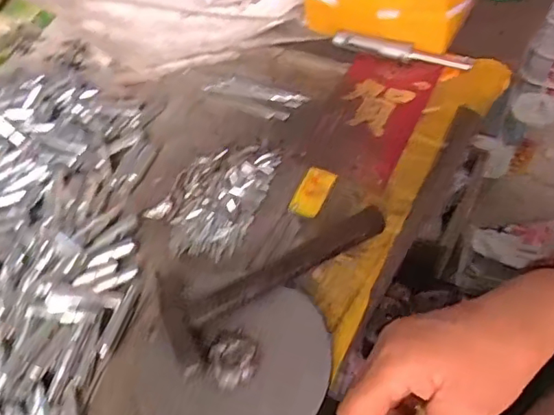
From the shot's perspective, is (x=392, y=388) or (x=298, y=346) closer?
(x=392, y=388)

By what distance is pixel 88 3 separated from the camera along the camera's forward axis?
0.656 meters

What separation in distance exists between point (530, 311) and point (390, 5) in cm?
31.1

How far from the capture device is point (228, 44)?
1.874 ft

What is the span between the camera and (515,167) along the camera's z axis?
112.9 centimetres

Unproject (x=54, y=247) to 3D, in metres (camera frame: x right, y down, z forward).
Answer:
(-0.165, 0.030, 0.415)

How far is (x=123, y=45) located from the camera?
58.6 cm

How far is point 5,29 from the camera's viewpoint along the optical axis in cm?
59.7

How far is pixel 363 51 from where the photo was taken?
53.9 cm

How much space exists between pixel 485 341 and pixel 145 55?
1.437ft

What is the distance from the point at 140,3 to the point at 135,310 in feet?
1.257

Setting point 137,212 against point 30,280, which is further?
point 137,212

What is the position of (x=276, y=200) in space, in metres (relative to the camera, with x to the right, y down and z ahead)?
(0.000, -0.006, 0.454)

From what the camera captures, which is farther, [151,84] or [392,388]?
[151,84]

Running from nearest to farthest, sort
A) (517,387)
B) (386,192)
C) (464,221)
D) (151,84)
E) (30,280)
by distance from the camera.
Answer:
(517,387), (30,280), (386,192), (151,84), (464,221)

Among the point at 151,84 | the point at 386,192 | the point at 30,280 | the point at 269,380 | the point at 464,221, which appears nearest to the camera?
the point at 269,380

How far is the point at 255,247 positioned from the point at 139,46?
0.286m

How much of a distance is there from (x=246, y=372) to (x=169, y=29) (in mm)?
382

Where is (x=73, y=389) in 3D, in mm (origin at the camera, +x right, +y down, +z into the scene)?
(-134, 119, 372)

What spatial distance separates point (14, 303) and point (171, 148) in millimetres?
182

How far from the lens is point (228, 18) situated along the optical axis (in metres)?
0.595

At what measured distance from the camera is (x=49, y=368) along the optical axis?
1.243 ft

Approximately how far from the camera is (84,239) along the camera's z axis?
0.439m
